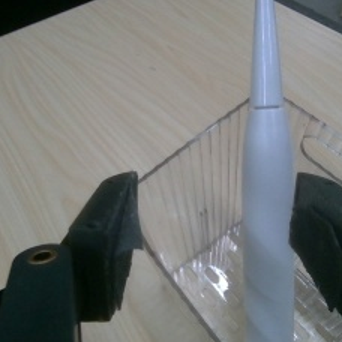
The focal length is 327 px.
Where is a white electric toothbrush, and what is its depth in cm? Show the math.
Pixel: (269, 219)
Edge pixels: (243, 174), (294, 174)
Size in pixels = 294 - 243 = 51 px
True size ≈ 2.3 cm
Distance from the camera = focal length · true size / size in pixels = 327 · 2.3 / 51 = 14.7 cm
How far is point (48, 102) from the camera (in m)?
0.333
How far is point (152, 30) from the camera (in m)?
0.400
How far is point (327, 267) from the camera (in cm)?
8.1
